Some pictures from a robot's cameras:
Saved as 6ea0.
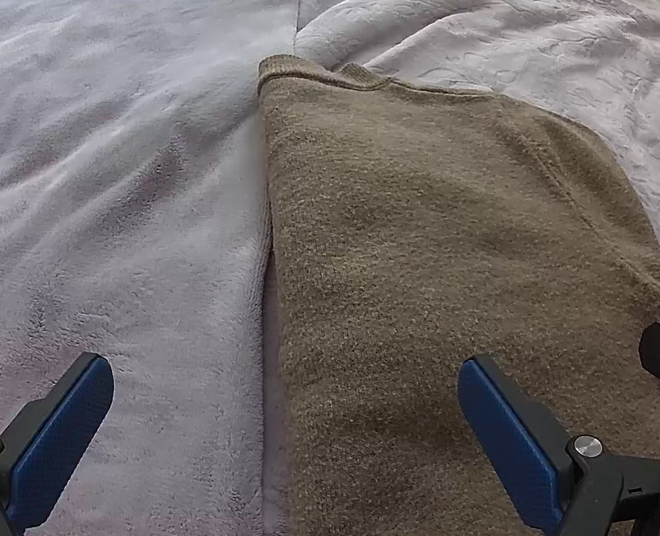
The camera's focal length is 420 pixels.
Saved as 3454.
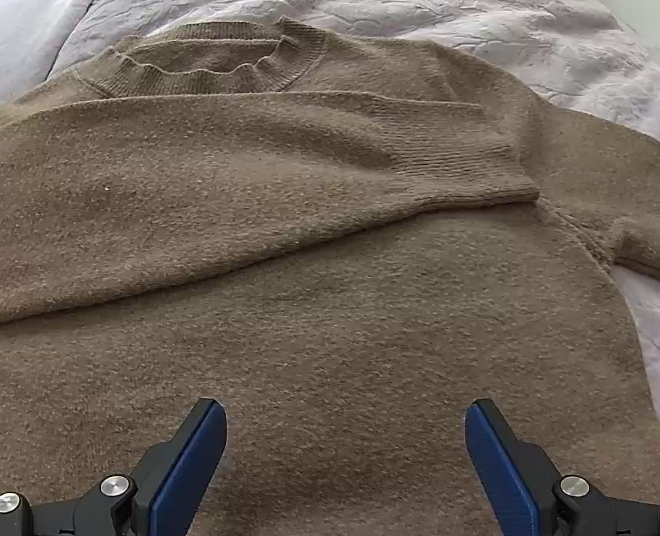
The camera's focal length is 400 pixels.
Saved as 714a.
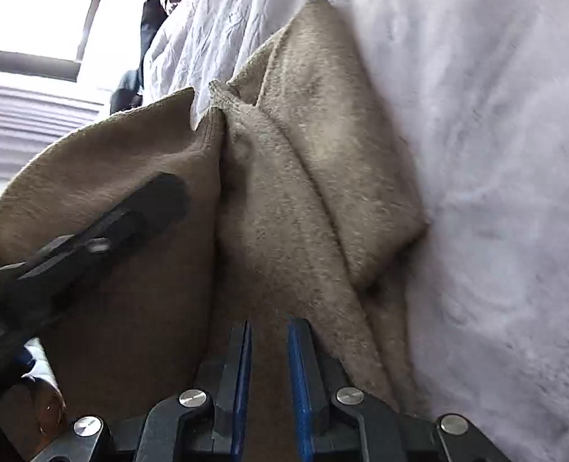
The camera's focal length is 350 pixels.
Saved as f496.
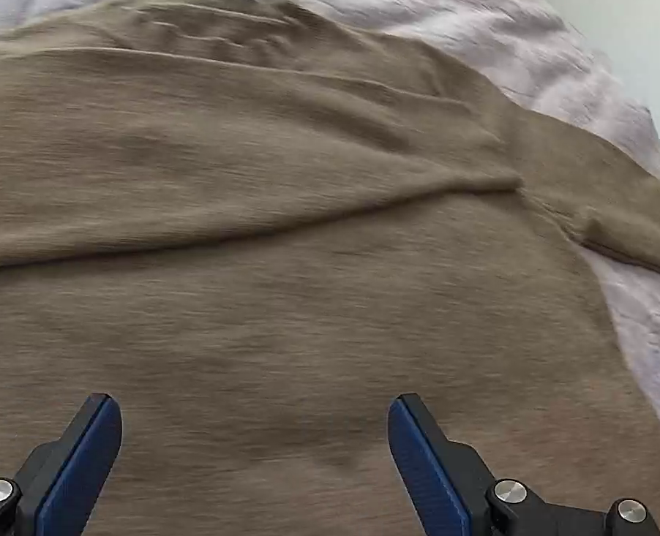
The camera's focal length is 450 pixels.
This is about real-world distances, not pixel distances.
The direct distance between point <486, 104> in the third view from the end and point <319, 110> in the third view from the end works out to 11 cm.
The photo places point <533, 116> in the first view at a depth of 24 cm.
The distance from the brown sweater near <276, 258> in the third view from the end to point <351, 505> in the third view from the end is 10 cm.
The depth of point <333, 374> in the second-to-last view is 8 cm.
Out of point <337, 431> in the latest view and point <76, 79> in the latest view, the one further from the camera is point <76, 79> in the latest view.
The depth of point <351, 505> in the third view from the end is 12 cm.
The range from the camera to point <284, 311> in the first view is 17 cm.
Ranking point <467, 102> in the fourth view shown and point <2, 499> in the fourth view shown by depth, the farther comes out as point <467, 102> in the fourth view shown.
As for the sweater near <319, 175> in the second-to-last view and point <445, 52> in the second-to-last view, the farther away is the sweater near <319, 175> in the second-to-last view.
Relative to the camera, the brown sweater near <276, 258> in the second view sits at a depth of 17 cm.
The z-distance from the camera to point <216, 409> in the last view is 14 cm.
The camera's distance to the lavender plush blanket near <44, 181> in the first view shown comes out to 21 cm.
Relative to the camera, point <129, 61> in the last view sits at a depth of 22 cm.
